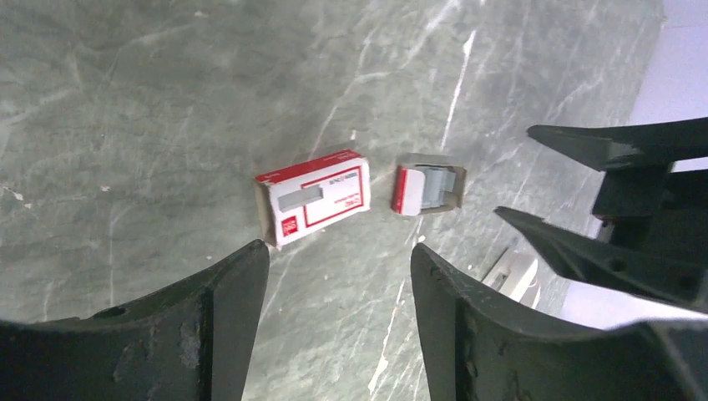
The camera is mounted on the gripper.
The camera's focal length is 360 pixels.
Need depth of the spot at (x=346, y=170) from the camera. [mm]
215
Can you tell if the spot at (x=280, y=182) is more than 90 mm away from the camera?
Yep
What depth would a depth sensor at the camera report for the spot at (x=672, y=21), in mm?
692
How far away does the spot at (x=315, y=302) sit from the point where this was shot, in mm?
251
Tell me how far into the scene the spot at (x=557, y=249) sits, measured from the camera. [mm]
258
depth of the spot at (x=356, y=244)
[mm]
263
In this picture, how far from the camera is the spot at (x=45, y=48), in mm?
125
